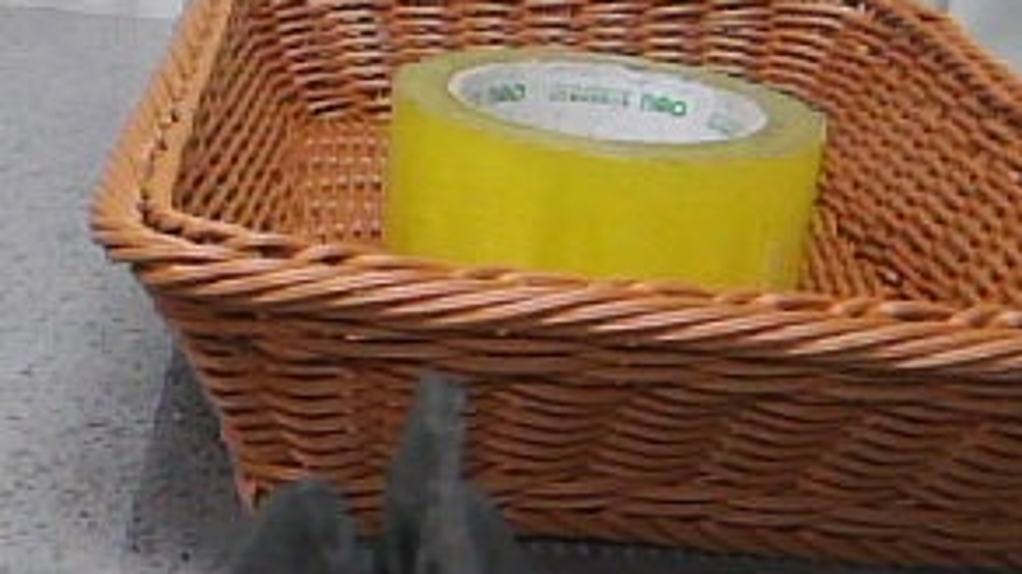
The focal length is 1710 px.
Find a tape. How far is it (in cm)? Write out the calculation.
Location: (603, 166)
Edges: (391, 146), (812, 188)
Apparent span = √((812 - 391)² + (188 - 146)²) = 423 px
Real span ≈ 10.3 cm
Distance = focal length · real span / apparent span = 1710 · 10.3 / 423 = 41.6 cm
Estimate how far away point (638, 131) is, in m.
0.478
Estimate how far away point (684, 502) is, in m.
0.336
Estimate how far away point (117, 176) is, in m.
0.338
